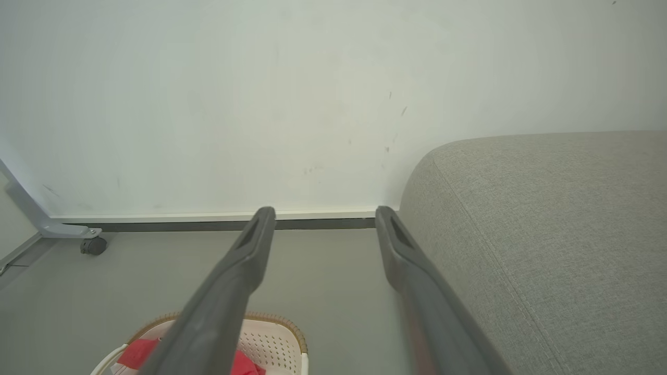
Point column 423, row 230 vs point column 556, row 298: how much deeper into the scene is the first? Measure in cm. 18.6 cm
Point column 257, row 333 vs point column 535, row 257: how much deeper into the scene is the first? Measure in cm. 18.9 cm
Point column 477, row 192 vs point column 520, row 237: how much deeper into the scene is the first? Measure in cm. 6.9 cm
At what distance from the camera does point column 514, row 338 appear? Measure in cm. 20.9 cm
Tell me the distance between point column 535, row 257 and point column 520, row 237. Measure in cm. 2.7 cm
